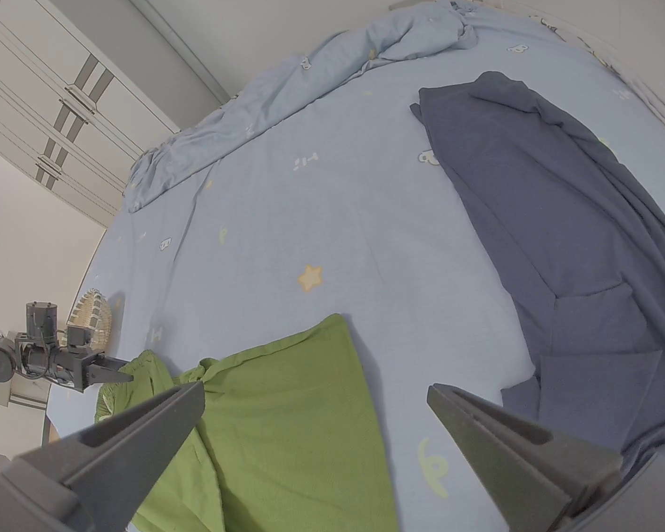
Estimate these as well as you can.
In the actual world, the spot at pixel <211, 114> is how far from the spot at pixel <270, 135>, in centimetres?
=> approximately 55cm
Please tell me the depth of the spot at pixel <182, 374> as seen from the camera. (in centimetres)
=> approximately 28cm
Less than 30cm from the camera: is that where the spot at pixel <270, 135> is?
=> no
